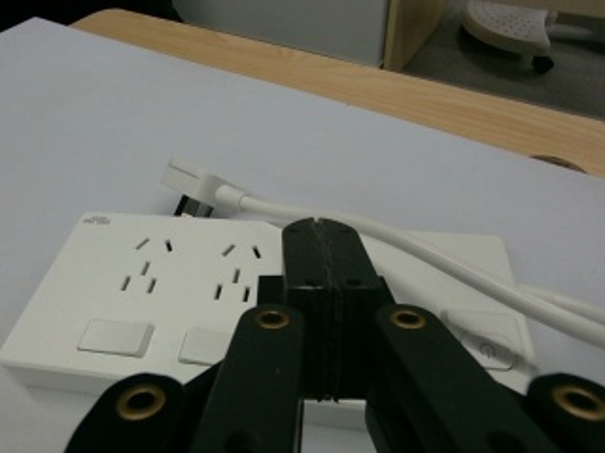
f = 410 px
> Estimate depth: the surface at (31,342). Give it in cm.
~16.6 cm
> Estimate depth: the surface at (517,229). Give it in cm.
~23.1 cm
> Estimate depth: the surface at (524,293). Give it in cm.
~13.6 cm
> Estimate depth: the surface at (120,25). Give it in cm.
~49.3 cm
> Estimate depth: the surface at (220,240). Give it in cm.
~19.8 cm
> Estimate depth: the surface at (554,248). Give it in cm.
~22.2 cm
